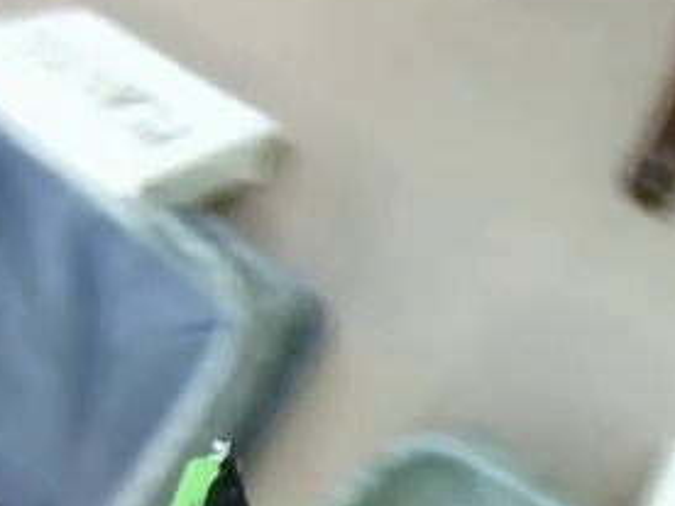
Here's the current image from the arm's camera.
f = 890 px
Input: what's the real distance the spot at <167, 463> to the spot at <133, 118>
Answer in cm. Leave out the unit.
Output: 14
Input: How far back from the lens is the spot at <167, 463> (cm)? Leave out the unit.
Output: 31
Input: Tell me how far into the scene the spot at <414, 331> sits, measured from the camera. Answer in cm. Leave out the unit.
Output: 40
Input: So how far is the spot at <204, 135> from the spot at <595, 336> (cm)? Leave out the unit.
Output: 19
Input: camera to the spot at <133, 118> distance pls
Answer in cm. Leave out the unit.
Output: 37
